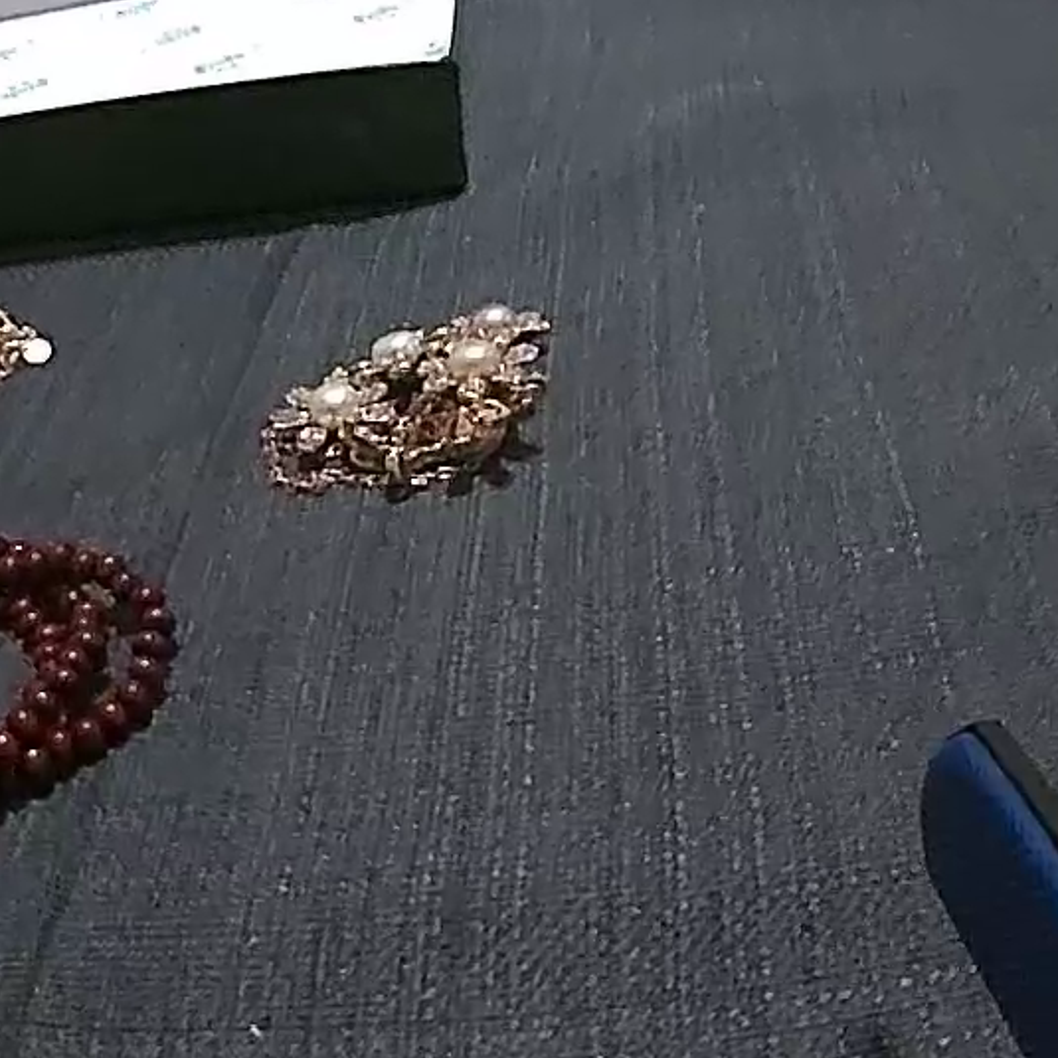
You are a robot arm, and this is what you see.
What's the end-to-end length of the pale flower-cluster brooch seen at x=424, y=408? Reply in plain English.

5.3 cm.

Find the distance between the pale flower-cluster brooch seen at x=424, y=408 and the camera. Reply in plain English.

I'd estimate 22.0 cm.

